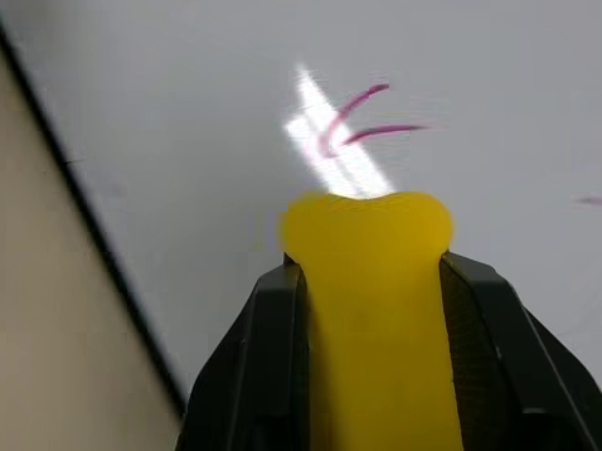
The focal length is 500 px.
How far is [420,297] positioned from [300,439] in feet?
0.129

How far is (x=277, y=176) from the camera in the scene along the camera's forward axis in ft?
0.582

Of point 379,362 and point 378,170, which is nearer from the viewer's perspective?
point 379,362

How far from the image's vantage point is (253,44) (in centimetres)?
18.8

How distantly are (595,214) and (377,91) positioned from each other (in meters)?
0.085

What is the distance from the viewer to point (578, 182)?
0.161m

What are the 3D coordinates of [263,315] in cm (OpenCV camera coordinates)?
(-0.6, 1.4, 7.7)

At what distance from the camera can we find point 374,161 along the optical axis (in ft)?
0.571

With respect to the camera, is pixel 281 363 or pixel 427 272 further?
pixel 427 272

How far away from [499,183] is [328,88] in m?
0.069

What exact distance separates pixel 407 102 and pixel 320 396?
11.9 centimetres

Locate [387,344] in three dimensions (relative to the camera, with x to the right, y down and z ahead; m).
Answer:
(0.016, 0.022, 0.090)

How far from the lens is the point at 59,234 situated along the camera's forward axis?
170 mm

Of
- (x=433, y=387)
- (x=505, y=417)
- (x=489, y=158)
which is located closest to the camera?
(x=505, y=417)

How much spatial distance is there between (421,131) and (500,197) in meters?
0.035

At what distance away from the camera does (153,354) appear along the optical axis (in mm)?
161

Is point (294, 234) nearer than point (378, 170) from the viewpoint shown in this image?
Yes

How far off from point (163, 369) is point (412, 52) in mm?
138

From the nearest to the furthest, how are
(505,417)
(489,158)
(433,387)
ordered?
(505,417) < (433,387) < (489,158)

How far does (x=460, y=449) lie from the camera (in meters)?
0.081

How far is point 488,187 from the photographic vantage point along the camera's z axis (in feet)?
0.544

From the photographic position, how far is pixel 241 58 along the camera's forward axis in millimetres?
187

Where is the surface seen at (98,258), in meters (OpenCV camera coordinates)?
(-0.068, 0.011, 0.171)
